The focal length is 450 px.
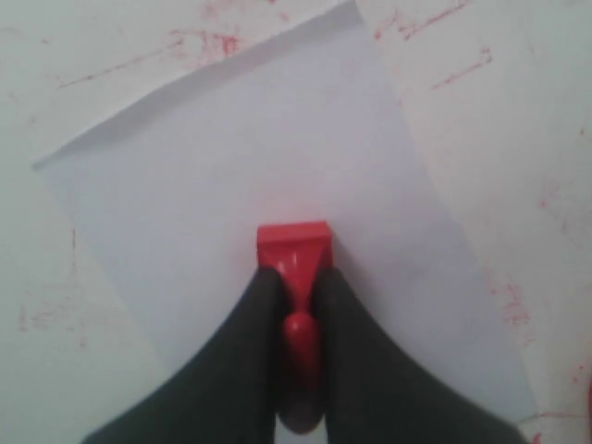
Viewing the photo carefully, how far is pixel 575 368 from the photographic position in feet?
0.500

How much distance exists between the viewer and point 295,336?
4.00 inches

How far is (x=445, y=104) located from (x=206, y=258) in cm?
8.2

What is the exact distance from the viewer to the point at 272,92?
12.7 centimetres

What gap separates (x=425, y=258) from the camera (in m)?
0.139

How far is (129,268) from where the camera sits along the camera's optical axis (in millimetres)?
136

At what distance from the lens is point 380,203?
13.5 cm

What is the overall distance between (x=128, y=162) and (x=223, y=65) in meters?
0.038

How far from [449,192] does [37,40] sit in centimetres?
12.1

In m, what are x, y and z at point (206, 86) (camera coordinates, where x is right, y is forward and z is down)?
(-0.024, 0.126, -0.032)

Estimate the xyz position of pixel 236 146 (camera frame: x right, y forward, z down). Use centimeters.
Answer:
(-1.7, 12.9, -1.6)

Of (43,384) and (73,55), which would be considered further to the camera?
(43,384)

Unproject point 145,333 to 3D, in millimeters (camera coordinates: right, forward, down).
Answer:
(-46, 141, 40)

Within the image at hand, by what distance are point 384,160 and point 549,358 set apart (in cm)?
8.7

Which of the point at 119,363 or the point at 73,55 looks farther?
the point at 119,363

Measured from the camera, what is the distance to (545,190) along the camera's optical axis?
5.37 inches

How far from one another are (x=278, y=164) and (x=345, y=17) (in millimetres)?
44

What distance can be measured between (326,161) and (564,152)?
70mm

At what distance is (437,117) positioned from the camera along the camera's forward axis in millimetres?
130

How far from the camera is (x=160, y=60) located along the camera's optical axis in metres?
0.124
